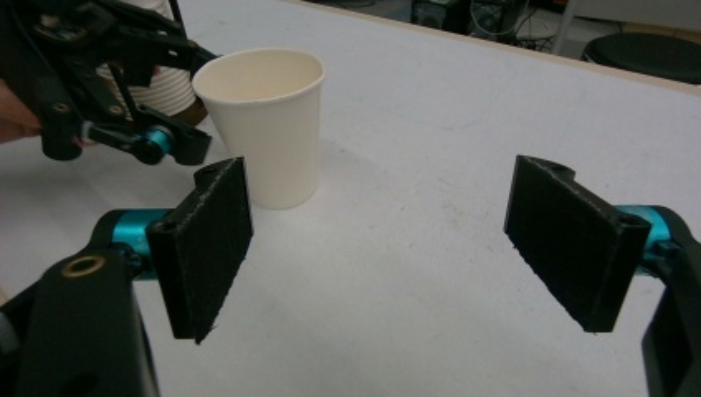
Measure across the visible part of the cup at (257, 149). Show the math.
Real span ~ 10.4 cm
Endpoints: (257, 50), (257, 205)
Span in pixels = 205 - 50 = 155 px
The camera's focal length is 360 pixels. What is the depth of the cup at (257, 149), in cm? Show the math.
Depth = focal length * real span / span in pixels = 360 * 10.4 / 155 = 24.2 cm
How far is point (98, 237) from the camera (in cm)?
7.8
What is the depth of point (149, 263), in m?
0.077
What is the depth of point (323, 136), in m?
0.320
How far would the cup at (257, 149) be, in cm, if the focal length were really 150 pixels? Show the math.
Depth = focal length * real span / span in pixels = 150 * 10.4 / 155 = 10.1 cm
